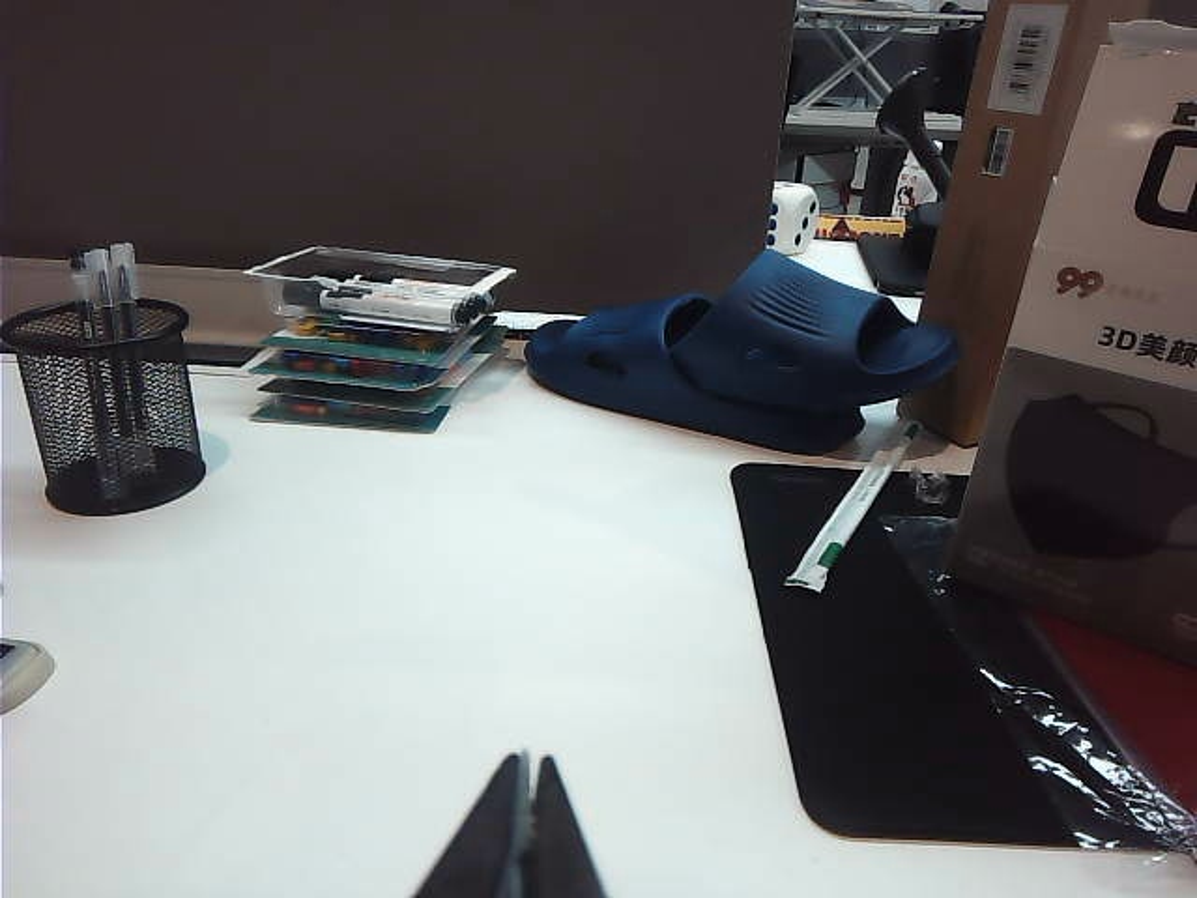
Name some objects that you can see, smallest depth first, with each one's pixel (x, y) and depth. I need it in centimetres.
clear plastic wrapper: [1102, 794]; 31.5 cm
black mouse pad: [893, 732]; 34.1 cm
face mask box: [1081, 500]; 38.1 cm
pen: [812, 571]; 43.5 cm
black mesh pen holder: [111, 405]; 45.6 cm
pen: [94, 283]; 49.0 cm
pen: [81, 281]; 49.1 cm
pen: [126, 289]; 49.5 cm
cardboard box: [1035, 57]; 51.7 cm
clear plastic wrapper: [930, 487]; 53.0 cm
blue slipper: [786, 333]; 55.8 cm
blue slipper: [616, 360]; 62.3 cm
clear plastic tray: [421, 292]; 63.4 cm
white dice: [793, 214]; 112.7 cm

